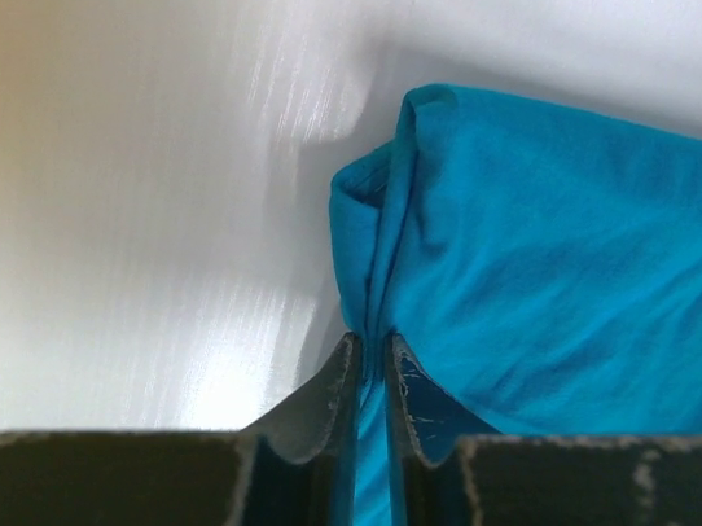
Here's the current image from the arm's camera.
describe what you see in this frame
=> Two dark gripper fingers are at a bunched edge of teal-blue fabric on a shiny, pale surface.
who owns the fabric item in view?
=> Can't tell who owns it from a photo.
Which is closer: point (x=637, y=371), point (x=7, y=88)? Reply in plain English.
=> Point (x=7, y=88) is the nearer one.
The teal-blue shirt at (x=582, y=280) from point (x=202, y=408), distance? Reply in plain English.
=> Looks like 13.5 cm.
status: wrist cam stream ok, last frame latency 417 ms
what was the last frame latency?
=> 417 ms
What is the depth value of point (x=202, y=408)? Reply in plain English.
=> Maybe 17.0 cm.
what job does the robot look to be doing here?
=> Handling or folding cloth
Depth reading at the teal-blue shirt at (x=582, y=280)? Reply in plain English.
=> The depth is 16.4 cm.
